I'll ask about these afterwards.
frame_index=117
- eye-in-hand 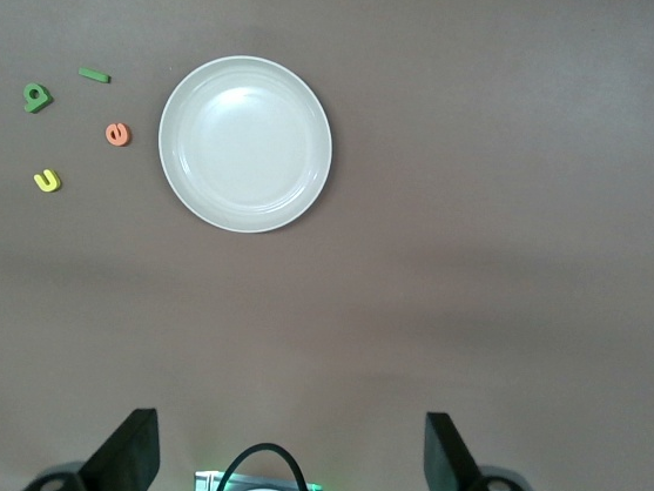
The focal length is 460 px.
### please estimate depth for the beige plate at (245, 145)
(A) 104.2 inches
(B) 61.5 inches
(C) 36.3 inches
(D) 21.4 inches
D

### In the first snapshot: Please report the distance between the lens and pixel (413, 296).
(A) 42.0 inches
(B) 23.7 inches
B

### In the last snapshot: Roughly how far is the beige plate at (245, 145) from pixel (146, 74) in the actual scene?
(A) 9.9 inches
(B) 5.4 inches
B

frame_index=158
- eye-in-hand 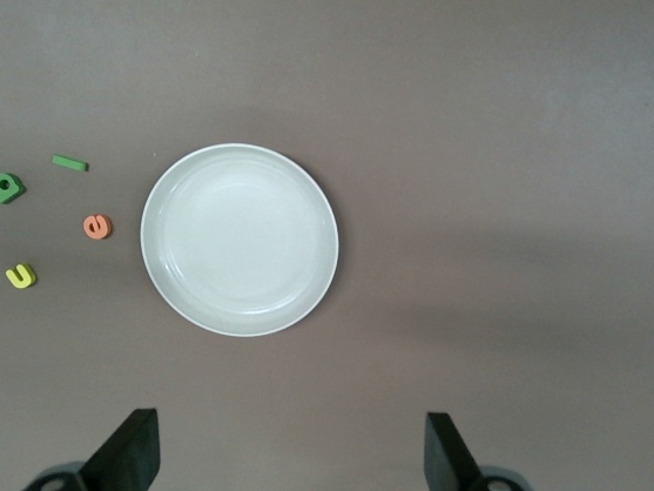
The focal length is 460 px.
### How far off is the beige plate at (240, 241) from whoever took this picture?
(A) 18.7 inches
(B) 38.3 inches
A

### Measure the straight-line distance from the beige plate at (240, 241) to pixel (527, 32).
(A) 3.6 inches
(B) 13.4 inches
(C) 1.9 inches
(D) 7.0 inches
B

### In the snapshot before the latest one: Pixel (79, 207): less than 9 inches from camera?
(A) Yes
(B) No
B

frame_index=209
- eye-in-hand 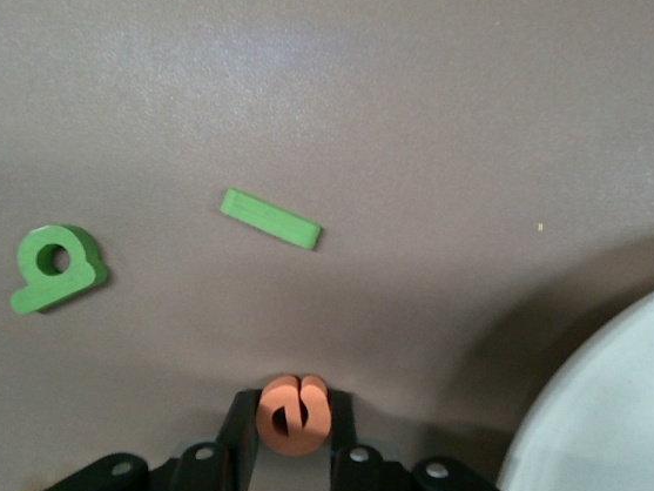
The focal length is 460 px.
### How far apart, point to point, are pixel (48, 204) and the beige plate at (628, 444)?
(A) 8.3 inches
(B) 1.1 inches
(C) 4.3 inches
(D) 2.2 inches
A

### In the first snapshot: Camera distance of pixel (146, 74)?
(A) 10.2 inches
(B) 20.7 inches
B

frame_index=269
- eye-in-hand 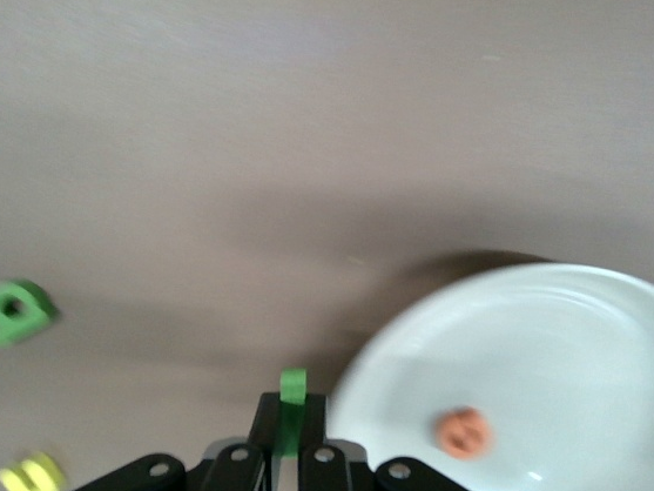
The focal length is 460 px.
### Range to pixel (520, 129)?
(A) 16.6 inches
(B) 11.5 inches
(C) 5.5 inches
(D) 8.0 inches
D

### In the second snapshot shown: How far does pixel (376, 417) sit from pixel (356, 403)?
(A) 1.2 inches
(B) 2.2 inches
A

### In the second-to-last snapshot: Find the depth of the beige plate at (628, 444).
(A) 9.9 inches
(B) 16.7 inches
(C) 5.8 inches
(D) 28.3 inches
C

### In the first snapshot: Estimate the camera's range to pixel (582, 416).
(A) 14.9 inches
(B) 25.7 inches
B

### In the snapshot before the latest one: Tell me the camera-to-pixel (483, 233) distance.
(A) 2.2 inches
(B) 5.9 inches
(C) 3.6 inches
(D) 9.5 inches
B

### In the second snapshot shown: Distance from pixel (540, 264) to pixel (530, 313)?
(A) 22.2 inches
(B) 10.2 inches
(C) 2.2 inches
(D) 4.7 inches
C

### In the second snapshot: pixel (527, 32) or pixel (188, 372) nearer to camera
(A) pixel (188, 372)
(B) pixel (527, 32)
B

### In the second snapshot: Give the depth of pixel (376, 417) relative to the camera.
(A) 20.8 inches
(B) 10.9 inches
A

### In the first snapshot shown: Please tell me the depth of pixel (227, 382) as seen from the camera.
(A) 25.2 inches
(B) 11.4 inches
A

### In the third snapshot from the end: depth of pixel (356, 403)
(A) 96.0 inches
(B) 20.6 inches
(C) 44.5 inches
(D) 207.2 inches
B

